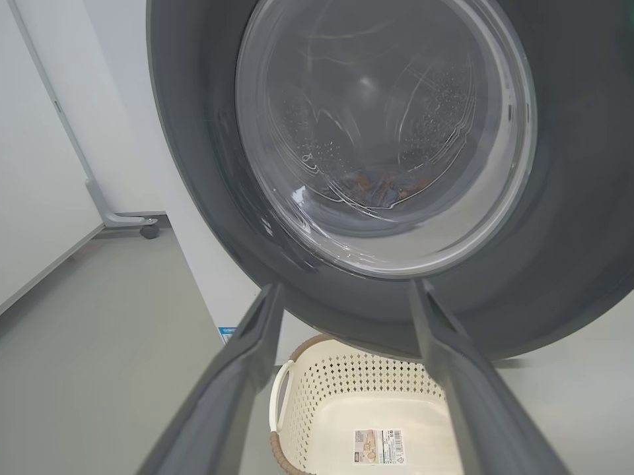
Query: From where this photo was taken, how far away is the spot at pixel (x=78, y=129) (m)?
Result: I'd estimate 1.137 m.
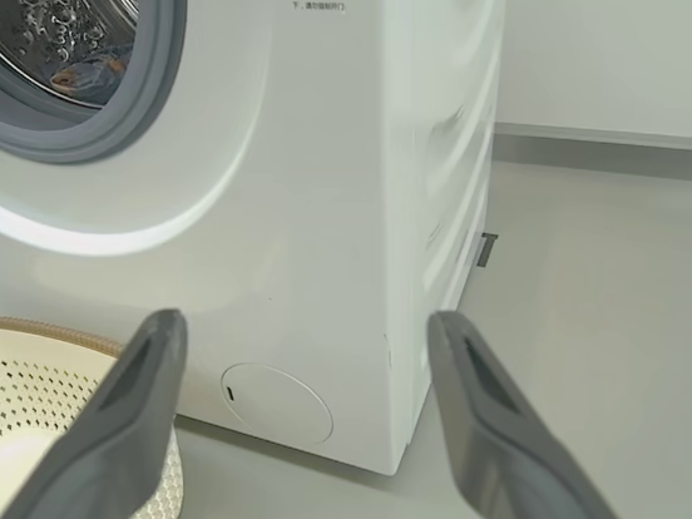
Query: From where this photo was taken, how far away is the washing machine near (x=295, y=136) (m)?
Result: I'd estimate 0.394 m.
